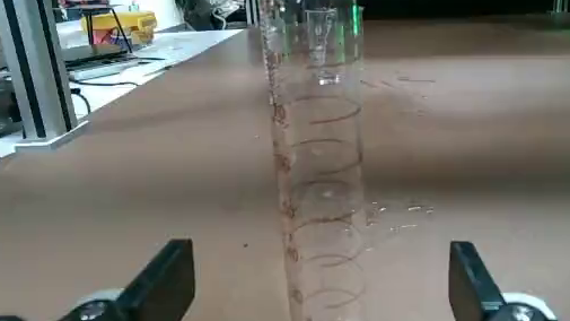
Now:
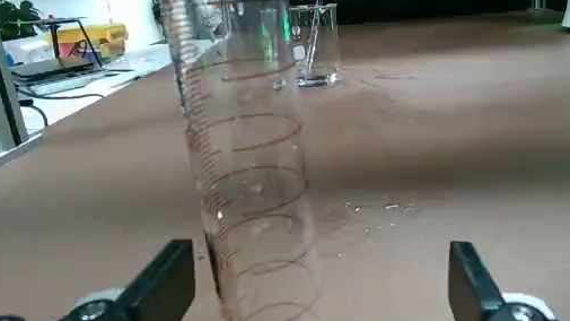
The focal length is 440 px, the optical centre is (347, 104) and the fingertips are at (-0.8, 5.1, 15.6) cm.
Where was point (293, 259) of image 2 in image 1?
[348, 256]
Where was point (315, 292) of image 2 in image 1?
[363, 282]
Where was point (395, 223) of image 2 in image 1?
[416, 224]
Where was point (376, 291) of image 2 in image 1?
[399, 283]
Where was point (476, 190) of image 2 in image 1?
[491, 195]
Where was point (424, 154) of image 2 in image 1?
[444, 158]
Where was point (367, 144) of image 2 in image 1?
[390, 146]
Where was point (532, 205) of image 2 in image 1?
[542, 211]
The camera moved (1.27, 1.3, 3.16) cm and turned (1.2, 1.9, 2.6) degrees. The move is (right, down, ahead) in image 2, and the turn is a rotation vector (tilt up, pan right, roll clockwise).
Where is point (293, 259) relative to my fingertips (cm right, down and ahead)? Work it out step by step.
Match in image 1: (348, 256)
Lens distortion: small
Without the rotation = (348, 256) rotated by (-1.2, -1.9, -2.6) degrees = (341, 267)
Shift in x = 341 - 293 = 48 px
Pixels from centre = 341 - 347 = -6 px
Depth = (focal length * move right - pixels from centre * move ahead) / shift = (440 * 1.27 - (-6) * 3.16) / 48 = (558.8 - (-18.96)) / 48 = 577.76 / 48 = 12.0 cm
Right of the camera = (x - centre x) * depth / focal length = (293 - 347) * 12.0 / 440 = -1.5 cm
Down from the camera = (y - centre y) * depth / focal length = (259 - 104) * 12.0 / 440 = 4.2 cm
Offset = (right, down, depth) - fingertips = (-1.5, 4.2, 12.0) - (-0.8, 5.1, 15.6) = (-0.7, -0.9, -3.6) cm
If I closed now, would that point be between the fingertips? maybe
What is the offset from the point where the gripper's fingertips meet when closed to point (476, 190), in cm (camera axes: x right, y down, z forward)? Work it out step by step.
Match in image 1: (491, 195)
Lens distortion: small
Without the rotation = (491, 195) rotated by (-1.2, -1.9, -2.6) degrees = (480, 197)
Shift in y = 197 - 190 = 7 px, too small to triangulate
Depth by eye ~ 31.4 cm
Right of the camera = (x - centre x) * depth / focal length = (476 - 347) * 31.4 / 440 = 9.2 cm
Down from the camera = (y - centre y) * depth / focal length = (190 - 104) * 31.4 / 440 = 6.1 cm
Offset = (right, down, depth) - fingertips = (9.2, 6.1, 31.4) - (-0.8, 5.1, 15.6) = (10.0, 1.0, 15.8) cm
If I closed now, would that point be between the fingertips? no
